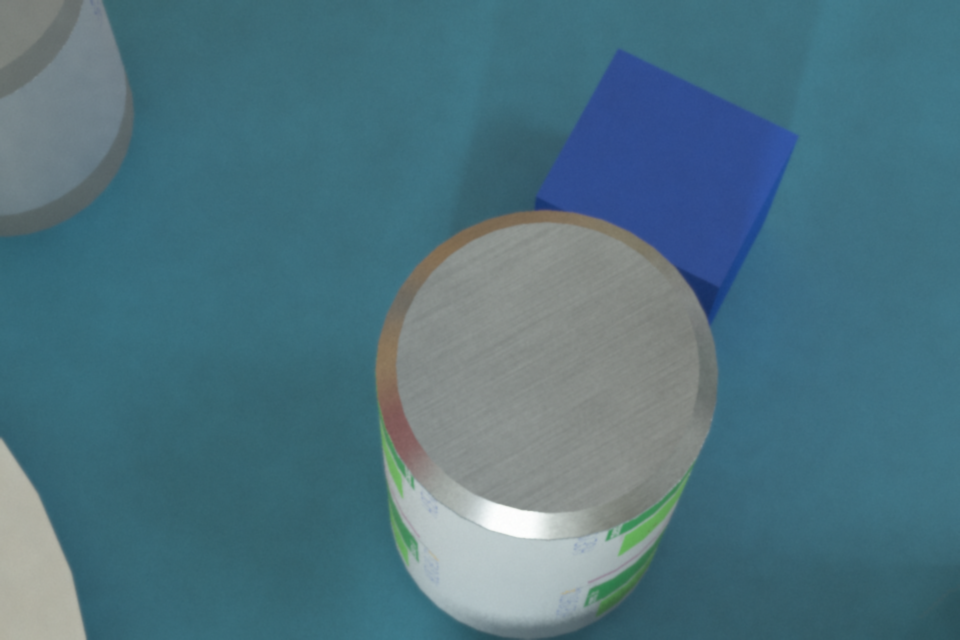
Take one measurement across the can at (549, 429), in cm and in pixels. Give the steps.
Real size ≈ 6.4 cm
Edge pixels: (377, 352), (682, 488)
Size in the image = √((682 − 377)² + (488 − 352)²) = 334 px
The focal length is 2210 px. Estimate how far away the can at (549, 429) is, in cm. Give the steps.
Distance from the camera = focal length × real size ÷ size in the image = 2210 × 6.4 ÷ 334 = 42.3 cm
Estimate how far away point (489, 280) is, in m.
0.428
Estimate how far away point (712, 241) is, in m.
0.500
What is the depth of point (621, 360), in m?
0.423
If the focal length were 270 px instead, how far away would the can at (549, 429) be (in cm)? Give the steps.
Distance from the camera = focal length × real size ÷ size in the image = 270 × 6.4 ÷ 334 = 5.2 cm
